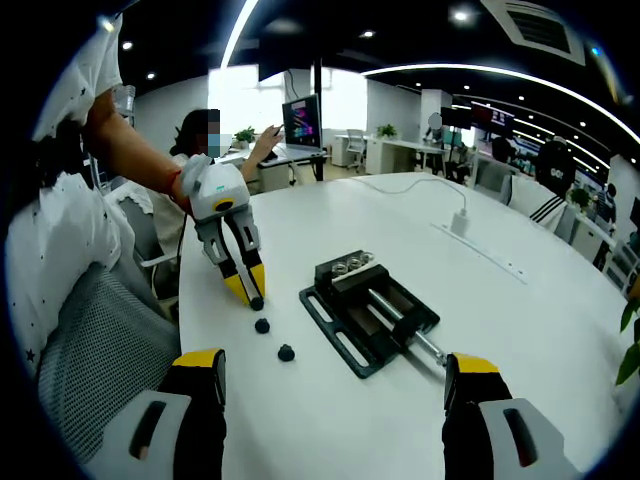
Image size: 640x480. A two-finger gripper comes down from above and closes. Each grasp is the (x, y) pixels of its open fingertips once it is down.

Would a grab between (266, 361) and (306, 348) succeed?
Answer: Yes

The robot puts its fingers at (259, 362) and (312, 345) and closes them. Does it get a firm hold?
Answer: Yes

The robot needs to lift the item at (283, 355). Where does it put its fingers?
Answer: [[270, 359], [303, 350]]

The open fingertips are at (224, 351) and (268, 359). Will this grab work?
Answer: No

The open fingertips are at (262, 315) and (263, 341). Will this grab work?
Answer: Yes

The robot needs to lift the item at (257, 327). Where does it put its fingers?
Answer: [[248, 332], [277, 322]]

